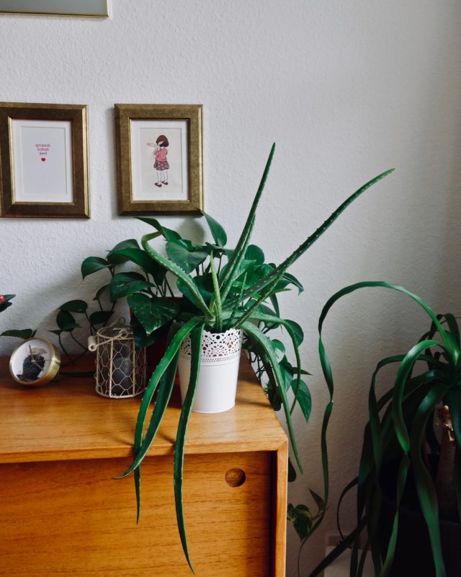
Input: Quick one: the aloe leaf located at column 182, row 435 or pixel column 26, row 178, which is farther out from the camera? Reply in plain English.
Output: Pixel column 26, row 178 is farther.
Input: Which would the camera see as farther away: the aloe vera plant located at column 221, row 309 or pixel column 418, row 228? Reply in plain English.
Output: Pixel column 418, row 228 is more distant.
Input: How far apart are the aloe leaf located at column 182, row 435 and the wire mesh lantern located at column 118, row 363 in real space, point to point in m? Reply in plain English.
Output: Around 0.26m.
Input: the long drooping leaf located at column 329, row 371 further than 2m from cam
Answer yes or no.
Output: no
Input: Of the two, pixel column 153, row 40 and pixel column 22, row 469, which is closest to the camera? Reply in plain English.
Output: Pixel column 22, row 469 is nearer.
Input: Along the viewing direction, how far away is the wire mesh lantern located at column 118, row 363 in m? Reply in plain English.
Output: I'd estimate 1.30m.
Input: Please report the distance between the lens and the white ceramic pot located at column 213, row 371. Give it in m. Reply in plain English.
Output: That's 1.21m.
